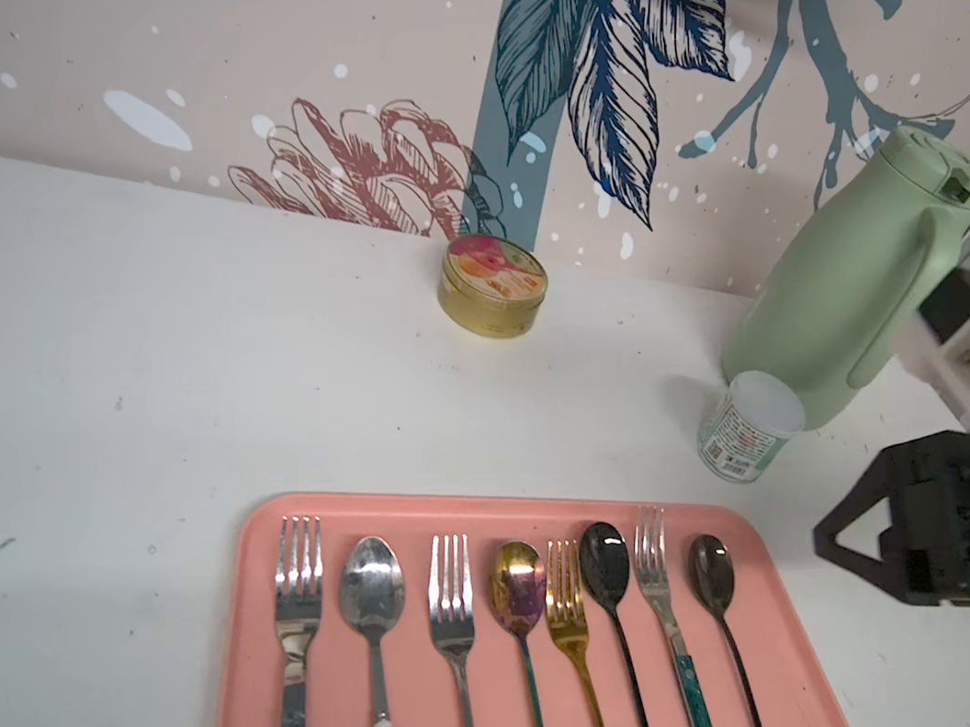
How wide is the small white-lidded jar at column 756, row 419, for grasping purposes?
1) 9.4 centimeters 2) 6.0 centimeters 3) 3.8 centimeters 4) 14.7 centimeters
2)

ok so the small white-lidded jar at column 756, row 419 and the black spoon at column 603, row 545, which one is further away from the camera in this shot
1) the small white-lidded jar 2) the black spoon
1)

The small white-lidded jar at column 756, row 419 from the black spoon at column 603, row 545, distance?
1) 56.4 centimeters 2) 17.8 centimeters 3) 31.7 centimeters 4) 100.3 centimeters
2)

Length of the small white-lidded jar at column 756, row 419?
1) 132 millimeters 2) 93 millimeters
2)

